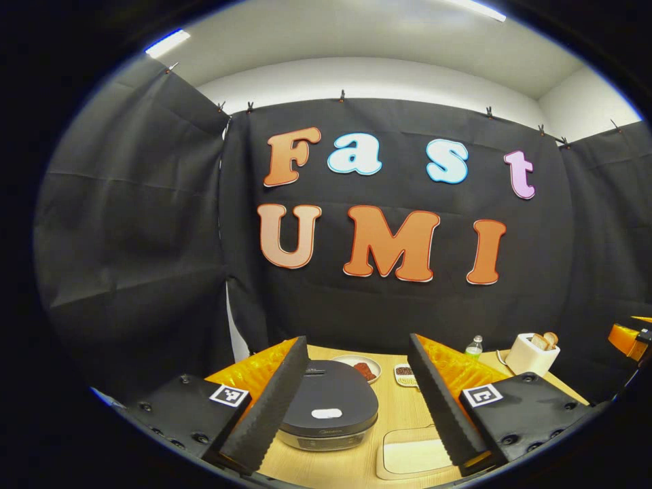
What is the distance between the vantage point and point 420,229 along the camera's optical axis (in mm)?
795

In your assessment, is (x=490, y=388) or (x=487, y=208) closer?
(x=490, y=388)

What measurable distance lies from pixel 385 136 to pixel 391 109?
0.657 ft

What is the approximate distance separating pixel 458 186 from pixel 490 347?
878 millimetres

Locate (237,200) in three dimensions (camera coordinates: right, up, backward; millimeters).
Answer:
(-459, 256, -1030)

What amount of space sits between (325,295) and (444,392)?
0.869 m

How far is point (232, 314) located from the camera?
108.0 cm

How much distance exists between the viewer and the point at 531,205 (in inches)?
25.58

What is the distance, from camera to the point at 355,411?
262 mm

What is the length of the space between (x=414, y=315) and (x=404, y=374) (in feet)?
0.967

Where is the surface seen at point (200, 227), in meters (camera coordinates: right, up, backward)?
(-0.605, 0.095, -0.917)

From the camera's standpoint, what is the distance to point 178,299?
2.420ft

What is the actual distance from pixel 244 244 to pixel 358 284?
0.610m

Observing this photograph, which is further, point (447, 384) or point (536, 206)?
point (536, 206)

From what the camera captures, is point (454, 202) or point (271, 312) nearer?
point (454, 202)

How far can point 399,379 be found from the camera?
22.98 inches

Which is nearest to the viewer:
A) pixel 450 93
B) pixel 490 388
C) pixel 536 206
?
pixel 490 388

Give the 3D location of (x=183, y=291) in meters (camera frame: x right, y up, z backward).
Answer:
(-0.623, -0.219, -0.774)

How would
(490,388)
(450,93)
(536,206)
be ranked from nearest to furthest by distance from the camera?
(490,388) → (536,206) → (450,93)

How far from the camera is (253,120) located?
0.993m

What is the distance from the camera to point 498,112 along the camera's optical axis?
0.674 meters

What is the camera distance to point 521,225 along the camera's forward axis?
2.201 feet

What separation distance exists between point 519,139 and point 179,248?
5.641 ft
